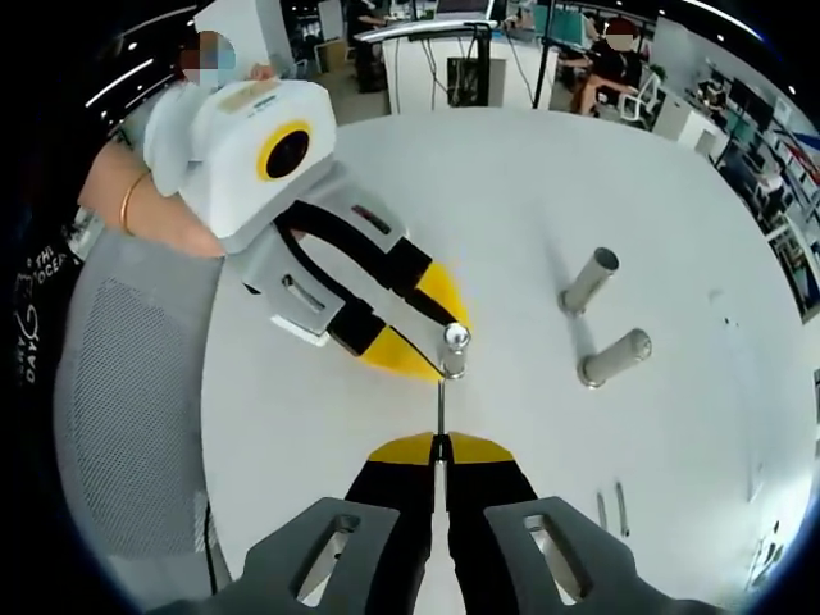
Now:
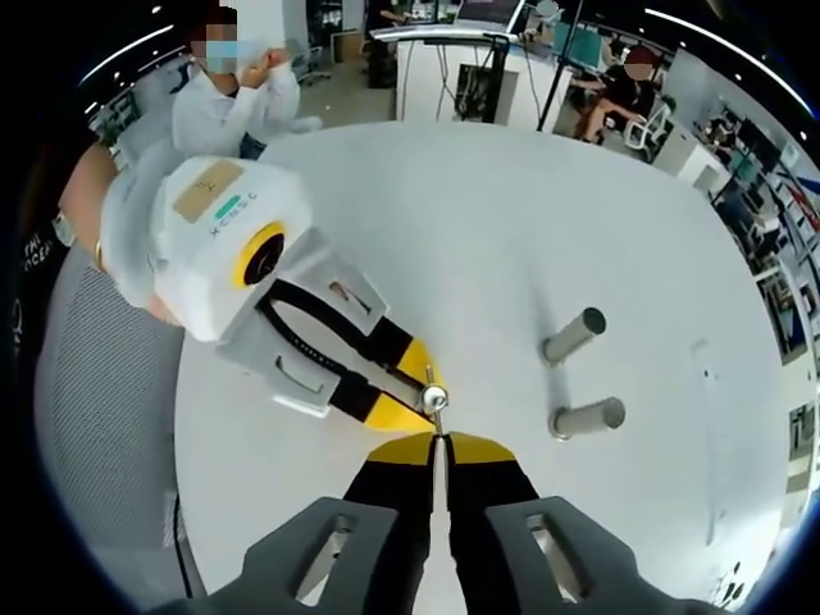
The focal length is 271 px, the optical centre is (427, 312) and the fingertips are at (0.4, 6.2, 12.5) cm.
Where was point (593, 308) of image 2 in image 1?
[604, 248]
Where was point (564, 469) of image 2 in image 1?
[596, 420]
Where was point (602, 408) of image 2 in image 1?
[629, 338]
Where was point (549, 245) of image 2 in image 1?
[555, 204]
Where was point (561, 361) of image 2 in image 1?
[582, 310]
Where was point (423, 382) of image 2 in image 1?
[446, 310]
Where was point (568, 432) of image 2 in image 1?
[597, 377]
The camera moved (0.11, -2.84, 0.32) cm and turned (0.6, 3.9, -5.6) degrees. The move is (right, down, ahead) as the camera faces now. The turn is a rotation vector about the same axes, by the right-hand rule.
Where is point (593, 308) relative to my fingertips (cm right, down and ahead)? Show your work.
In image 1: (604, 248)
Lens distortion: too large to triangulate
Estimated depth ≈ 15.1 cm
Right of the camera ≈ 10.7 cm
Down from the camera ≈ -0.3 cm
Offset = (right, down, depth) - fingertips = (10.7, -0.3, 15.1) - (0.4, 6.2, 12.5) = (10.3, -6.5, 2.6) cm
Would the fingertips close on that exact spot? no
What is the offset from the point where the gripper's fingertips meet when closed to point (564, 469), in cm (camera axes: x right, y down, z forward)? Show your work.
In image 1: (596, 420)
Lens distortion: too large to triangulate
Estimated depth ≈ 16.0 cm
Right of the camera ≈ 10.3 cm
Down from the camera ≈ 11.9 cm
Offset = (right, down, depth) - fingertips = (10.3, 11.9, 16.0) - (0.4, 6.2, 12.5) = (9.9, 5.7, 3.5) cm
Would the fingertips close on that exact spot? no
